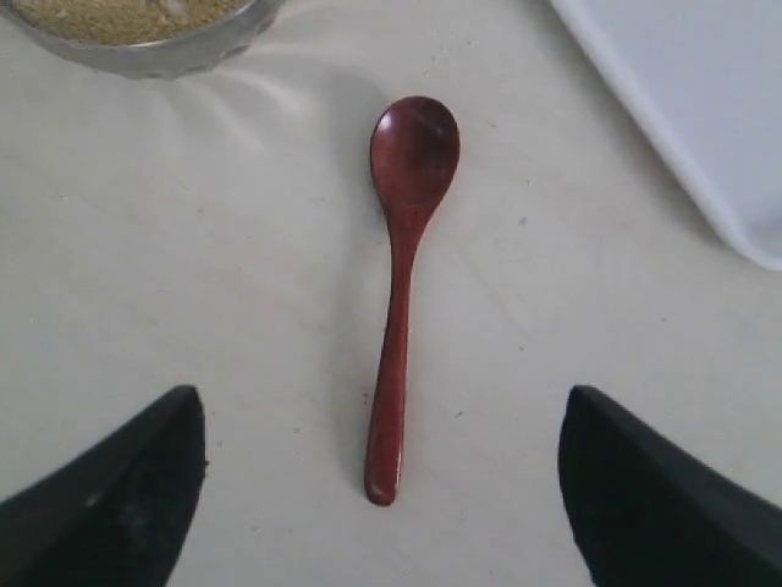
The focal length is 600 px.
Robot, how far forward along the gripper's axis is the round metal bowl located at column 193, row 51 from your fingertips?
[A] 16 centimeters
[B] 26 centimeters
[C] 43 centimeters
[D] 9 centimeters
A
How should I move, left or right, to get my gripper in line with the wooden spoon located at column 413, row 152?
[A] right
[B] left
A
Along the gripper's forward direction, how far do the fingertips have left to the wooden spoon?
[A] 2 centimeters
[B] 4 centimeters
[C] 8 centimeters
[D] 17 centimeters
D
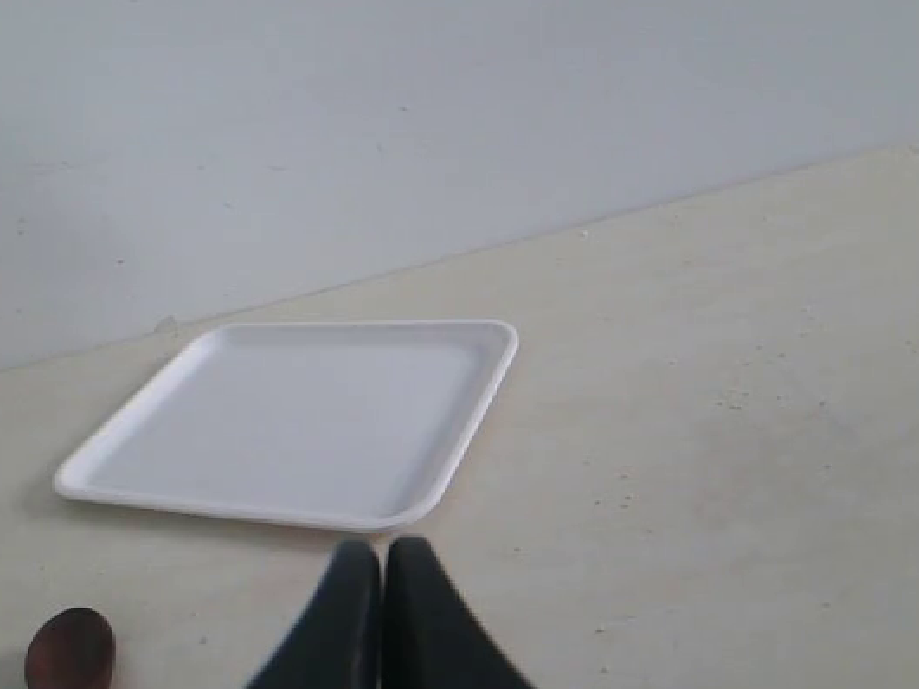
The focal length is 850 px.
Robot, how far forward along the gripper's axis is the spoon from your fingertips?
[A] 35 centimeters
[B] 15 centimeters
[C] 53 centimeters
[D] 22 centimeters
D
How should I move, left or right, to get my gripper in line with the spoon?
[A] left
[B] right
A
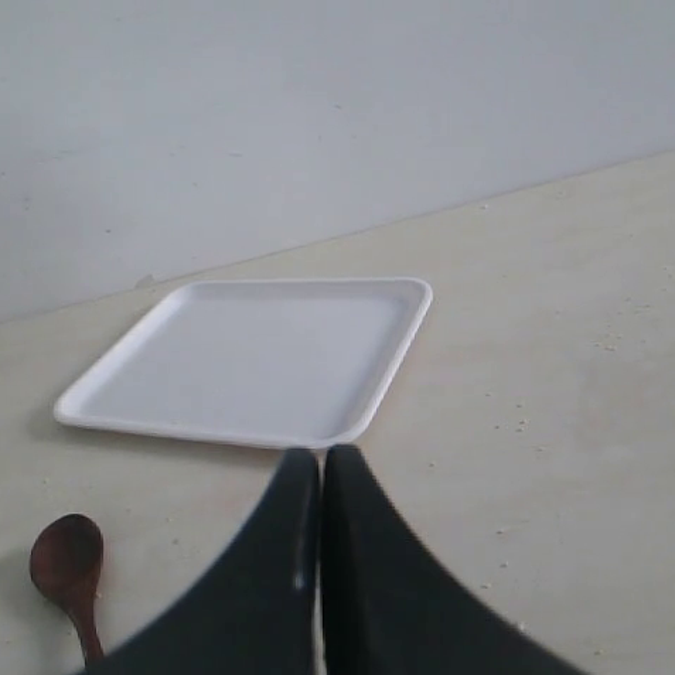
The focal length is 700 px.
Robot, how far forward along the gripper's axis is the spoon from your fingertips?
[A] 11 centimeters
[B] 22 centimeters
B
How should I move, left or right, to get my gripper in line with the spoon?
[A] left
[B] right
A
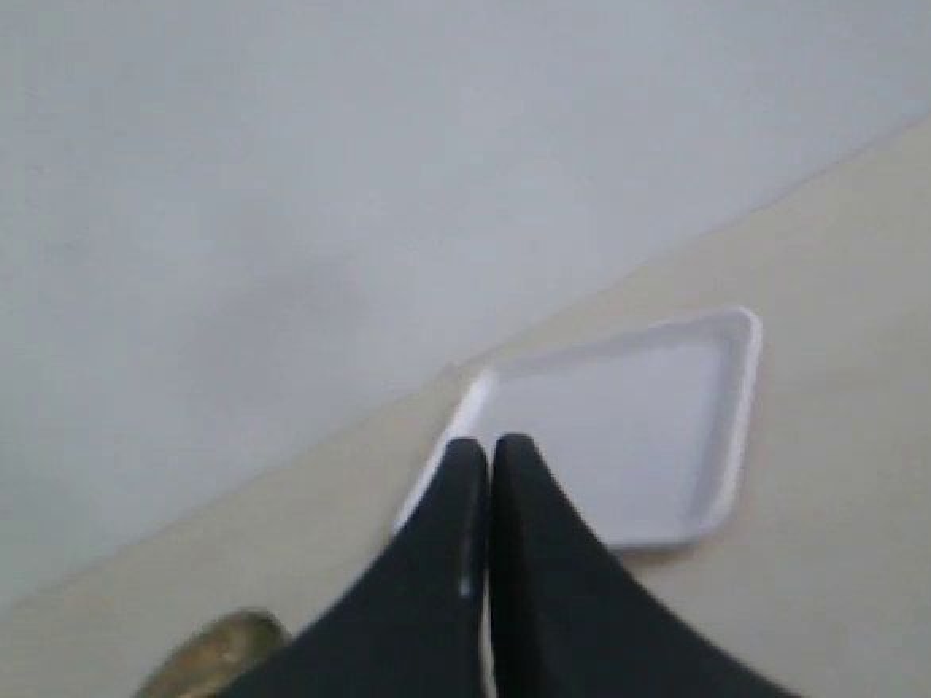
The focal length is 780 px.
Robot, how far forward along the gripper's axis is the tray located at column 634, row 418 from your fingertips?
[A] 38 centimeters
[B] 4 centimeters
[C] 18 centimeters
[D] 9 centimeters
A
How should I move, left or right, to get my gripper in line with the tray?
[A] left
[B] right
B
